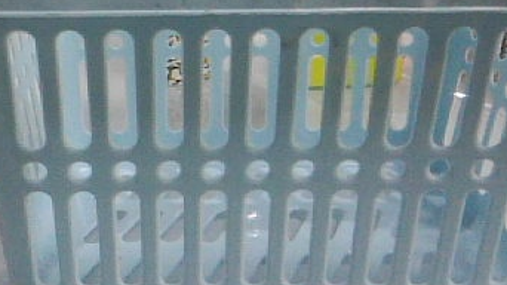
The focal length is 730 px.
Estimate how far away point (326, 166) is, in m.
0.309
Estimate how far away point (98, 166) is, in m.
0.310
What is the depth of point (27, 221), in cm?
32.4
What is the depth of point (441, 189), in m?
0.316
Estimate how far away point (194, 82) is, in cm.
29.2
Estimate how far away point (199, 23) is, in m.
0.281
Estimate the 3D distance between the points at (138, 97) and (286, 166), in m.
0.070
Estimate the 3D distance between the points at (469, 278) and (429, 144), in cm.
7.7
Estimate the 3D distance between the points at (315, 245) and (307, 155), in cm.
4.7
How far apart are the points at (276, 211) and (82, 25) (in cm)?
11.6
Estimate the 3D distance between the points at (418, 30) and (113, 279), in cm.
17.3
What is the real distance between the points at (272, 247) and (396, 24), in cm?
11.3
